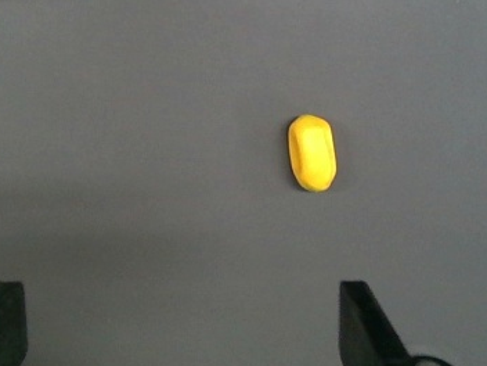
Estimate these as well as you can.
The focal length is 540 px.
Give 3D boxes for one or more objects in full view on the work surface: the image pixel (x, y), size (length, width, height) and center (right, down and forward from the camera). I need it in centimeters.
- yellow oval object: [311, 153]; [7.7, 4.4, 4.7]; [7.0, -3.4, 57.0] cm

